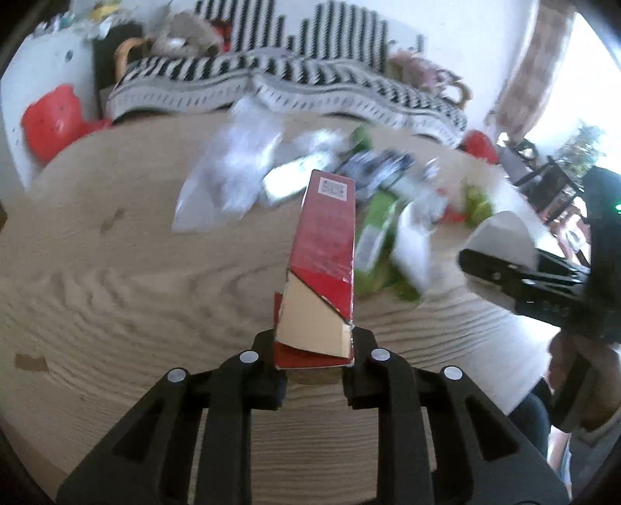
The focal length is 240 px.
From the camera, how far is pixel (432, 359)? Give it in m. It's 0.174m away.
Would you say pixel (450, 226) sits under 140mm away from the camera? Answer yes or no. no
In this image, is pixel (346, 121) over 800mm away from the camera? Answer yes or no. no
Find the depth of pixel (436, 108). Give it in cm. Pixel (436, 108) sits about 85.9cm away.
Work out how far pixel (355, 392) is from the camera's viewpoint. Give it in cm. That's 6.6cm.
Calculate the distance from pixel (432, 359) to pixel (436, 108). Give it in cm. 113.8cm or so.
